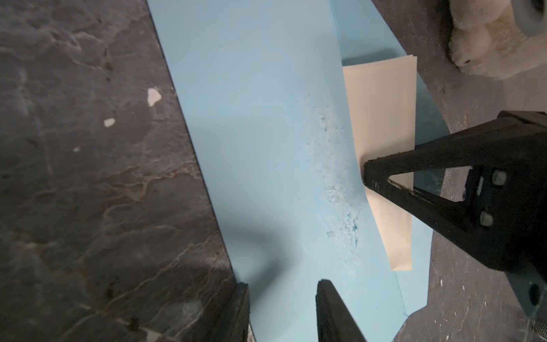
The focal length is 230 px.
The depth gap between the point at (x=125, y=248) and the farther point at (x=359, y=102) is 6.3 cm.
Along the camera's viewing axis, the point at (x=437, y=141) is 12.7 cm out.
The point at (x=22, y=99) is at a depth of 6.7 cm.
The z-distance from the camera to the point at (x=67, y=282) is 7.0 cm.
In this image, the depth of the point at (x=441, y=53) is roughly 25.0 cm.
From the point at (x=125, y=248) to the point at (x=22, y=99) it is 4.9 cm.
